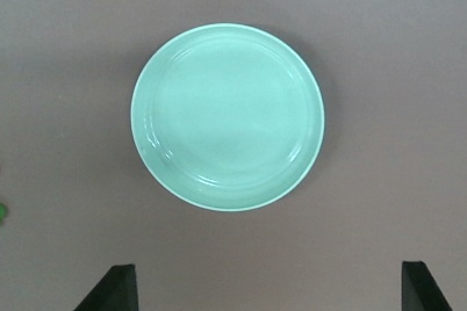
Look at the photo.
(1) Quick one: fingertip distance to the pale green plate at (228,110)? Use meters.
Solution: 0.328 metres, roughly.
